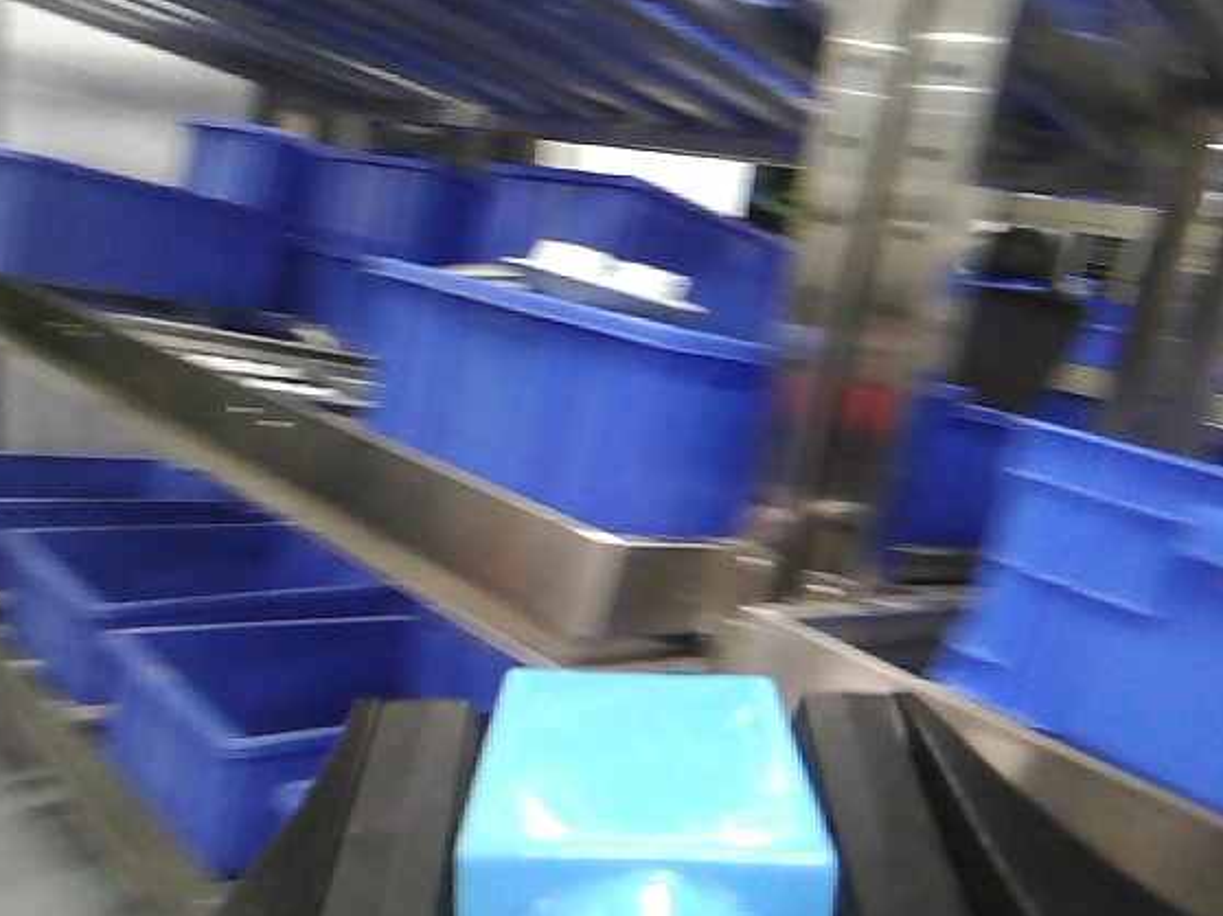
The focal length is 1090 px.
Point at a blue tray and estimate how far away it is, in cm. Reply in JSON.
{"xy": [44, 220], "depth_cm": 132.5}
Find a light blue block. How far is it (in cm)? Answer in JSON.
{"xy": [647, 855], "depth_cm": 8.9}
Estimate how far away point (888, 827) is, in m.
0.097
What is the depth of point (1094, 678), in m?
0.558
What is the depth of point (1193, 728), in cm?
52.5
